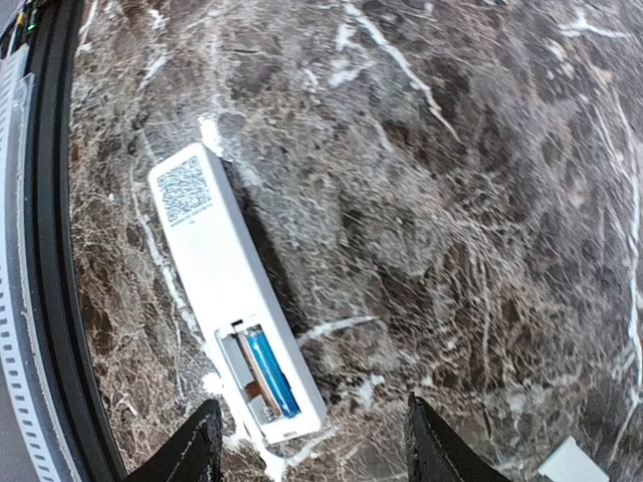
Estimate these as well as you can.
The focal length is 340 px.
Prompt: Checking: how far is the surface at <576, 206> from my camera right now?
1: 8.2 inches
2: 5.6 inches
Response: 2

Prompt: Is the surface at <460, 244> at less than 8.1 inches from the camera?
1: Yes
2: No
Response: 1

Prompt: The surface at <469, 282> — depth?
1: 18.7 inches
2: 10.6 inches
3: 6.0 inches
4: 33.1 inches
Response: 3

Prompt: depth of the surface at <353, 123>
1: 14.2 inches
2: 6.5 inches
Response: 2

Prompt: How far is the surface at <256, 455> from where the picture was taken?
1: 3.0 inches
2: 6.4 inches
Response: 2

Prompt: So how far away from us is the surface at <379, 176> in this picture?
1: 2.9 inches
2: 6.4 inches
3: 13.9 inches
4: 30.0 inches
Response: 2

Prompt: I'd like to know the distance between the surface at <576, 206> and the surface at <469, 282>.
1: 2.9 inches
2: 4.3 inches
Response: 1

